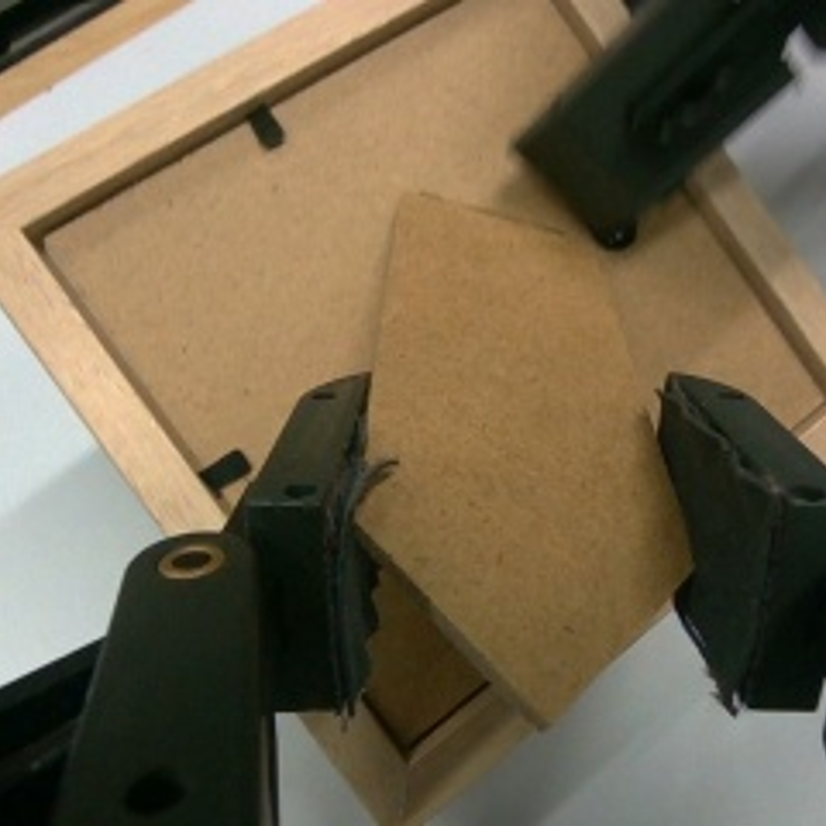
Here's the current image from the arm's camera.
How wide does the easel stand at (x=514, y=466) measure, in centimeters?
About 4 centimeters, judging by the image.
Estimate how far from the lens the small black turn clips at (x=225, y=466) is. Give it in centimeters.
Somewhere near 11 centimeters.
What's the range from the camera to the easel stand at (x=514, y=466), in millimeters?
Its depth is about 89 millimeters.
